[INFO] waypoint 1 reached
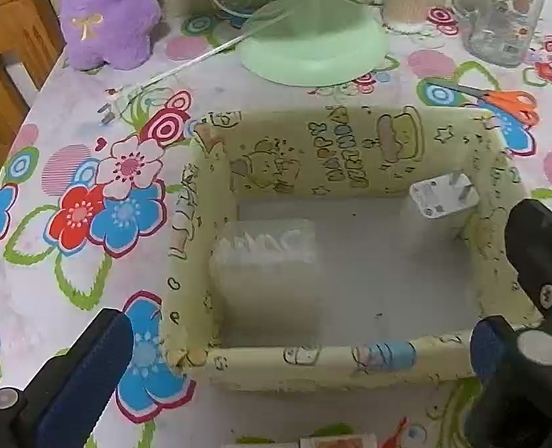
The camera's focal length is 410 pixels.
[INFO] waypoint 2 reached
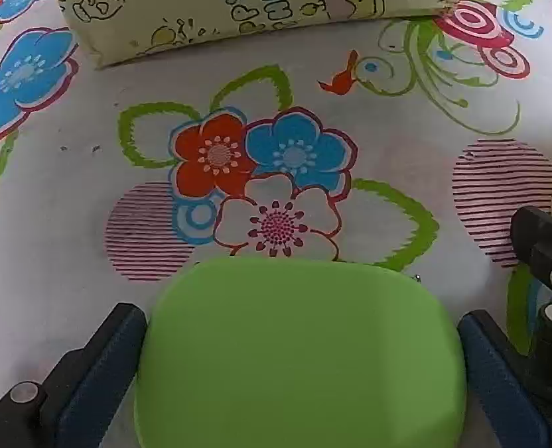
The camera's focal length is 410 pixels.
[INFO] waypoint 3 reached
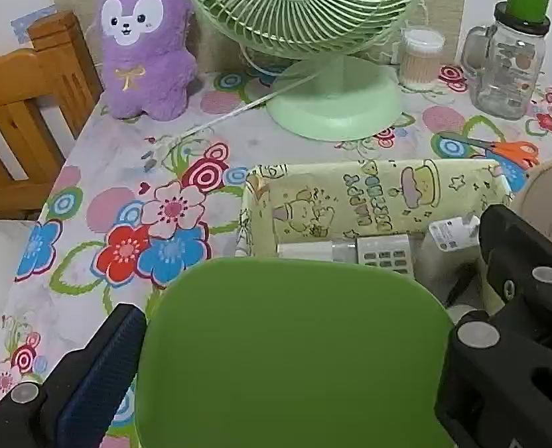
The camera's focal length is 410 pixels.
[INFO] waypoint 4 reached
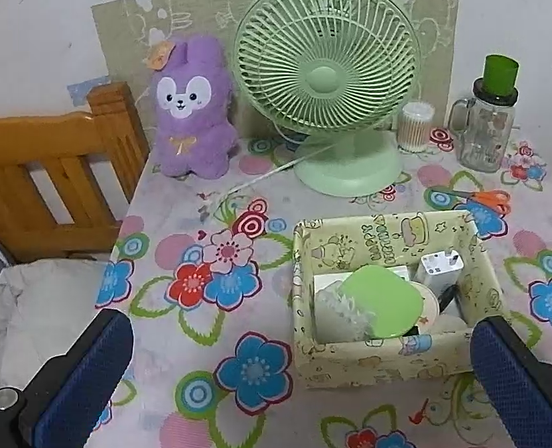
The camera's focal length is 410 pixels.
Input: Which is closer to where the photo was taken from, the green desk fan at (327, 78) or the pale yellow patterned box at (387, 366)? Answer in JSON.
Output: {"answer": "pale yellow patterned box"}
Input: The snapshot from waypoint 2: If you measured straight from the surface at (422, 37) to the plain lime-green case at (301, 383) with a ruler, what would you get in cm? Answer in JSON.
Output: {"answer_cm": 17.4}
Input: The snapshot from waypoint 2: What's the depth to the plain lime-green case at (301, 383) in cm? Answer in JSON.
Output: {"answer_cm": 10.1}
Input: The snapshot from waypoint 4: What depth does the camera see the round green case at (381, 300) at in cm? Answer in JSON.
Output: {"answer_cm": 41.1}
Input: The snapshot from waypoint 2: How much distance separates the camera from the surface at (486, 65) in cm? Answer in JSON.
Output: {"answer_cm": 17.4}
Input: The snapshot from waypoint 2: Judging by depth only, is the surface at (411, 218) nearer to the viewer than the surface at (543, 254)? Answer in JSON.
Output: {"answer": false}
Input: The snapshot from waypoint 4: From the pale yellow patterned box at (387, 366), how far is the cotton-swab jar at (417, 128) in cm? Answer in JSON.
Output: {"answer_cm": 41.8}
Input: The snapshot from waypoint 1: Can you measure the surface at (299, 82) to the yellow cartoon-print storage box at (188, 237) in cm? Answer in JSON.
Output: {"answer_cm": 25.1}
